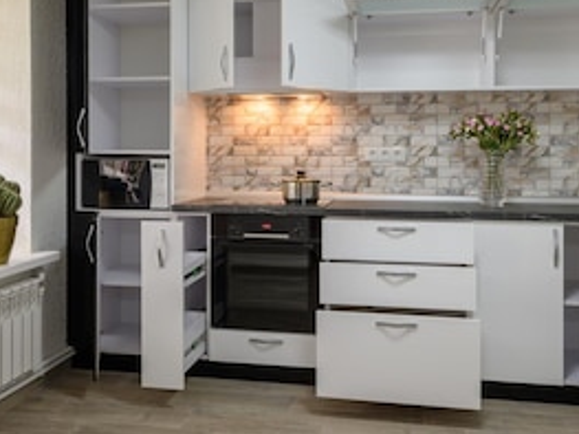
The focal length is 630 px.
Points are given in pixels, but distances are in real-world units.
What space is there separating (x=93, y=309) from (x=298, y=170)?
1283 mm

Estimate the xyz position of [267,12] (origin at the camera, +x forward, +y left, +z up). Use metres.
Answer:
(3.29, 0.12, 1.10)

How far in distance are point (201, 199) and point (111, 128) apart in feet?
2.11

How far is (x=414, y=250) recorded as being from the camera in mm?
2863

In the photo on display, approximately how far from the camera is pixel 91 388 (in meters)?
3.13

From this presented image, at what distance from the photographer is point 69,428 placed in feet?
8.84

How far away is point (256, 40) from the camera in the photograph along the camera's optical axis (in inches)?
131

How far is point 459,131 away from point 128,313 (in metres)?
2.07

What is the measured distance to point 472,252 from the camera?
9.26ft

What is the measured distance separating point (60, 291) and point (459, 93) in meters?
2.34

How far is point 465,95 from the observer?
3.37 metres

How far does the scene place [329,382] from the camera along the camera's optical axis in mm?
2847

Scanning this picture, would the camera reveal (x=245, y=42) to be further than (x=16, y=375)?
Yes

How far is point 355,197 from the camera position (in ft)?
11.4

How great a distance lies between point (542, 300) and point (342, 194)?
116cm

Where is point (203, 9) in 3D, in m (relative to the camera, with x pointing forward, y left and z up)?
(3.14, 0.44, 1.06)

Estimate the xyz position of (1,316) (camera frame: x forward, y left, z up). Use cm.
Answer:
(272, 122, -41)

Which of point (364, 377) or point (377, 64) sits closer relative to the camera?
point (364, 377)

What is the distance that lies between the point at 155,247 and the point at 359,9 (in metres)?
1.52

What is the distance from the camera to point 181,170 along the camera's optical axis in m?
3.24
